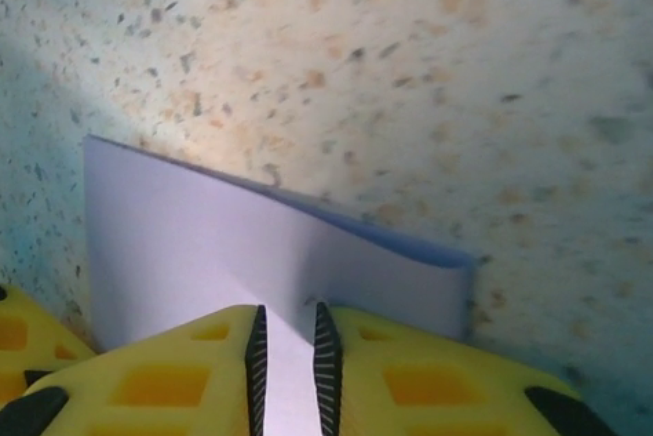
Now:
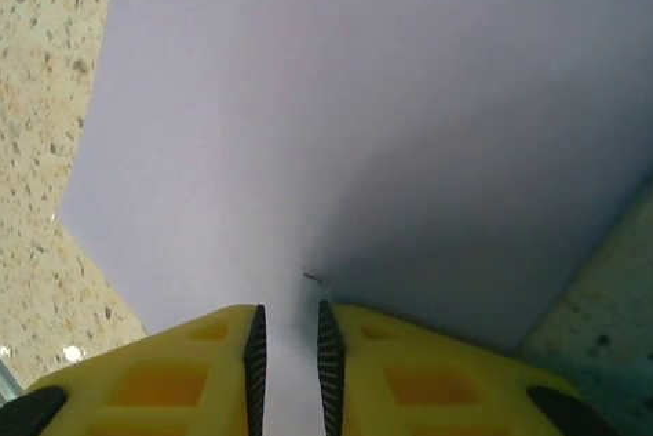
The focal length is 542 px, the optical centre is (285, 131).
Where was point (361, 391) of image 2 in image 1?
on the gripper
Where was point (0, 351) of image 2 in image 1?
out of view
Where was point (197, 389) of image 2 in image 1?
on the gripper
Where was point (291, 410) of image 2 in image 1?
out of view
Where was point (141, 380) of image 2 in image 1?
on the gripper
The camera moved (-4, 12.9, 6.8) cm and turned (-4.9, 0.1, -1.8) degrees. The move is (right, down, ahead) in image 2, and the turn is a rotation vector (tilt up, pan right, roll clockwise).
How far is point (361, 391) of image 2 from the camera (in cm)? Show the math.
Same point in image 1: it moves with the camera, so can't triangulate
Depth ≈ 6.2 cm
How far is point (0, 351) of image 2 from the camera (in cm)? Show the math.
Same point in image 1: out of view, so can't triangulate
Depth ≈ 19.2 cm
